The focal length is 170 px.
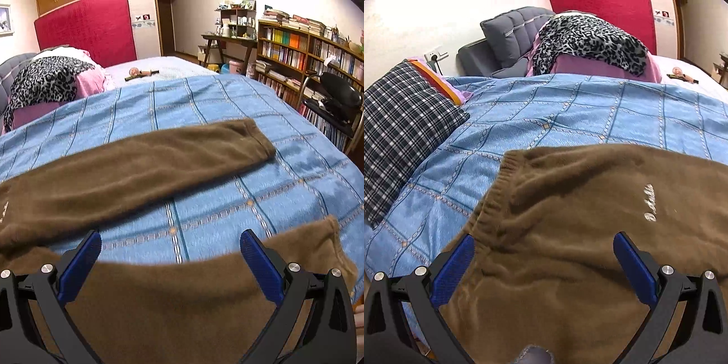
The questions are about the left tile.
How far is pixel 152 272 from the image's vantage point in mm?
183

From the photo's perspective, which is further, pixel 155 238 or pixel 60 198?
pixel 60 198

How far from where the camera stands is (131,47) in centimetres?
241.8

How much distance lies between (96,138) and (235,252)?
0.432m

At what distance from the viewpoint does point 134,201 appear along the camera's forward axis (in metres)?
0.271

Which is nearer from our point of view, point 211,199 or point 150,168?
point 211,199

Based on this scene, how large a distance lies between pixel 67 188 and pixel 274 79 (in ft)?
8.220

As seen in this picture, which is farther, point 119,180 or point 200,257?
point 119,180

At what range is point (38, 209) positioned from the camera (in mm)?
256

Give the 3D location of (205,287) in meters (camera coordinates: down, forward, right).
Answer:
(0.120, 0.169, 0.029)

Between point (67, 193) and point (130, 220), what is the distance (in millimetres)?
150

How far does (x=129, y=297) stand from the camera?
0.165 meters

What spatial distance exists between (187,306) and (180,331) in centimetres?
3.4

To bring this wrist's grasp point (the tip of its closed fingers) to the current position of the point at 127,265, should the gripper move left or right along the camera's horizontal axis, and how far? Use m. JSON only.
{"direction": "left", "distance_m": 0.059}

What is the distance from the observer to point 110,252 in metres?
0.223

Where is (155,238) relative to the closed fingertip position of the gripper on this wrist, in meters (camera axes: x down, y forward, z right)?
(0.045, 0.111, -0.030)

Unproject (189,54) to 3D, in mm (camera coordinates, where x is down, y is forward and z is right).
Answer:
(-3763, 4092, 294)

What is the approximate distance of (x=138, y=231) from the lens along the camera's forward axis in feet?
0.816

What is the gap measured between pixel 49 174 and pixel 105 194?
0.194 metres

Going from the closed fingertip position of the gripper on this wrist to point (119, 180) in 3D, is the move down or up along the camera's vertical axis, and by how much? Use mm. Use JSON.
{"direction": "up", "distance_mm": 42}

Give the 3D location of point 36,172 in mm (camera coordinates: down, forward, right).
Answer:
(-27, 330, -377)

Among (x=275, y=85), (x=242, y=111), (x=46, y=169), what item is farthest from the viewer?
(x=275, y=85)

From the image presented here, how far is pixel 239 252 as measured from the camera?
0.192 metres

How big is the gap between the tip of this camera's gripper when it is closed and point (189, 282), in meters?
0.091

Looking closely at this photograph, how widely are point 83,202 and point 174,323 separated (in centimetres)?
24.3

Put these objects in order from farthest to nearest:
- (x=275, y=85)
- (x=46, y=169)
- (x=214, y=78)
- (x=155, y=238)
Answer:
(x=275, y=85)
(x=214, y=78)
(x=46, y=169)
(x=155, y=238)

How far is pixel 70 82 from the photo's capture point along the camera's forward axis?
732mm
